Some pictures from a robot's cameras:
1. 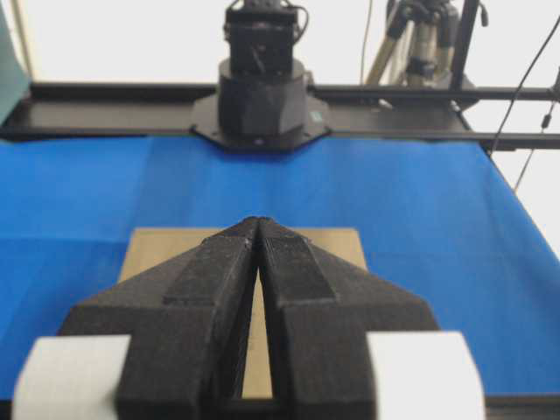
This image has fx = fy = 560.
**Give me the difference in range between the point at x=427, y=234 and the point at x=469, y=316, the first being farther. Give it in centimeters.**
By about 8.6 cm.

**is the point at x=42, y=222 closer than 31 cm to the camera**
nope

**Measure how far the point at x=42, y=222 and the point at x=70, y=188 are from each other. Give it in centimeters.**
The distance is about 6.4 cm.

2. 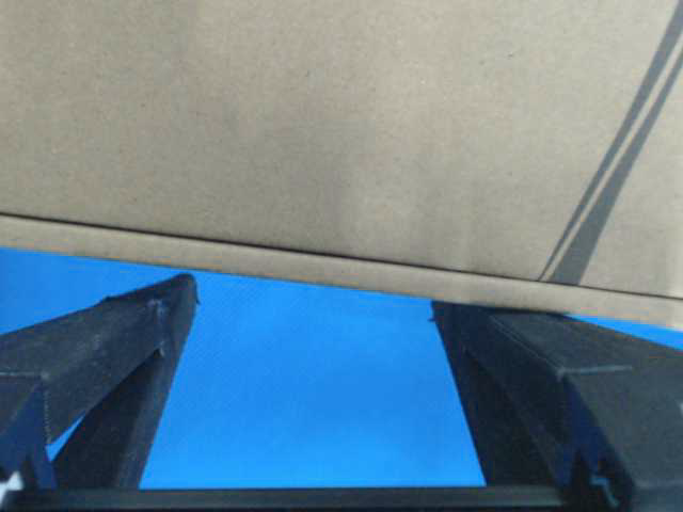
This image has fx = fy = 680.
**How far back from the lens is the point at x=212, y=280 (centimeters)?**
Looks like 23.0 cm.

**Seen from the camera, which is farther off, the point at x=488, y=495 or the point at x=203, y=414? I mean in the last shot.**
The point at x=203, y=414 sits farther back.

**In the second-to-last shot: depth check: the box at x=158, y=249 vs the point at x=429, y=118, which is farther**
Farther: the point at x=429, y=118

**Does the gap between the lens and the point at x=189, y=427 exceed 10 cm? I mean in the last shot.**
yep

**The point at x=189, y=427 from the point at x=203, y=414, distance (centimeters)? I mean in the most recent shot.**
Roughly 0.7 cm in a straight line.

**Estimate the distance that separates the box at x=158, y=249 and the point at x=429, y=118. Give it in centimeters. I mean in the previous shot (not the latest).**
Somewhere around 47.0 cm.

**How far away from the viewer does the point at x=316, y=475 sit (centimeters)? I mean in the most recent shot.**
23.2 cm from the camera.

